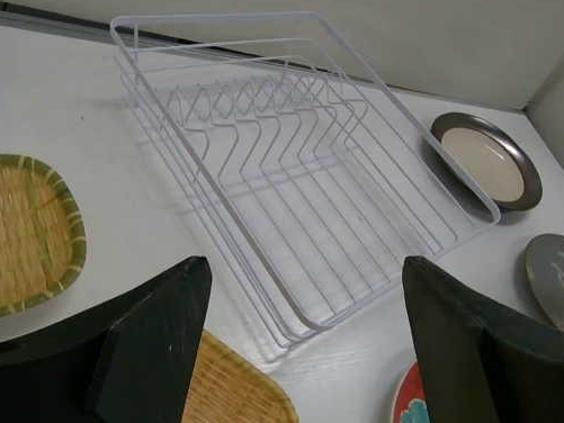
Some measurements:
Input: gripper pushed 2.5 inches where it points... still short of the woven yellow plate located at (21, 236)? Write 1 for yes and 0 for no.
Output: 1
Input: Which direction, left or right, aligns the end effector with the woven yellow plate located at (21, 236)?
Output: My answer: left.
